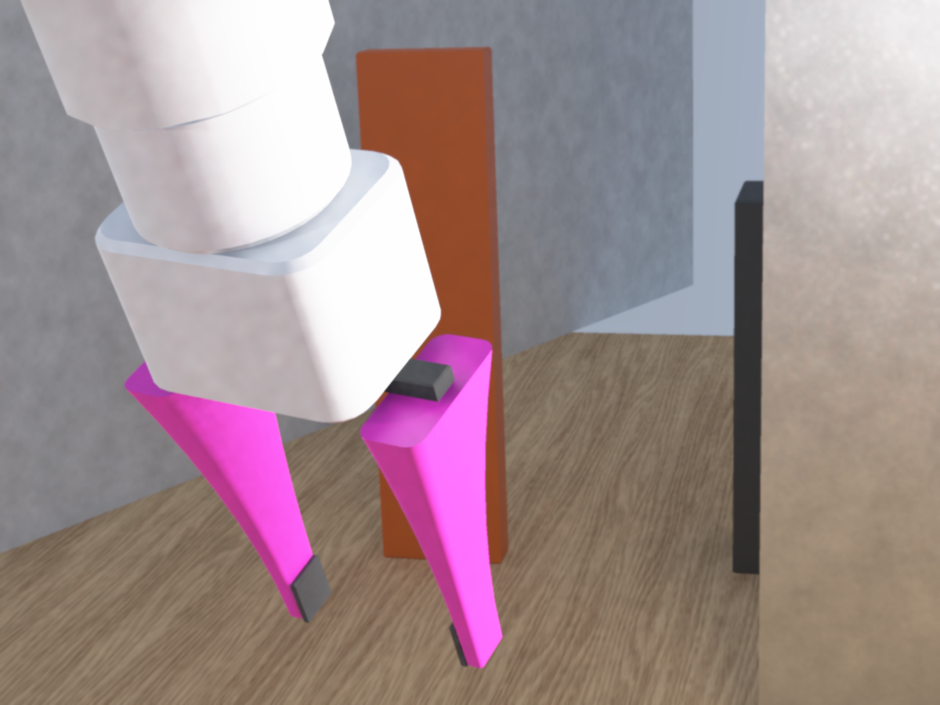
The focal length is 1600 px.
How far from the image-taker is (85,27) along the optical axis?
355 mm

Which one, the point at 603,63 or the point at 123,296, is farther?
the point at 603,63

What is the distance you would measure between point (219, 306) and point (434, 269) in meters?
2.399

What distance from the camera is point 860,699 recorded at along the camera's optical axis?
217.0 centimetres

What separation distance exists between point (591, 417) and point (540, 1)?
1169 mm

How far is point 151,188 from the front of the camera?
1.268ft

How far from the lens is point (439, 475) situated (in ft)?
1.418

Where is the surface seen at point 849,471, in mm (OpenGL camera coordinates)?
(496, -155, -2090)

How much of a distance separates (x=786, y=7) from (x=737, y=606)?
3.736 ft

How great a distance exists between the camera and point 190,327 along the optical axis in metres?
0.418

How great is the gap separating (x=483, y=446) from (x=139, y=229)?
11.7 cm

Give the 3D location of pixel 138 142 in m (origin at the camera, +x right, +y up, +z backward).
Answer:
(-0.078, 0.050, -0.378)

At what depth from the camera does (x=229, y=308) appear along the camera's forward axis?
405 mm

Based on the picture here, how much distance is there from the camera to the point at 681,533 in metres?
3.039

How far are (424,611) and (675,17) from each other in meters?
2.573

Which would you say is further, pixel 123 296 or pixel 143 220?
pixel 123 296

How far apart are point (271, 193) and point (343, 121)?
10.928 feet

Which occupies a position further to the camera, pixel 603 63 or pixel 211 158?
pixel 603 63

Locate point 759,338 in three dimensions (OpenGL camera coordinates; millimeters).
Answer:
(492, 25, -2719)

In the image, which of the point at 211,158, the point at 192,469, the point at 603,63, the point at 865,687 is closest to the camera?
the point at 211,158

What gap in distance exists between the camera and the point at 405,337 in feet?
1.401

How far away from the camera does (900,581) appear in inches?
83.18

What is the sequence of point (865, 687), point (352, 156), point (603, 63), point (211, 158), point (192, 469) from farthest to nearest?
point (603, 63) → point (192, 469) → point (865, 687) → point (352, 156) → point (211, 158)
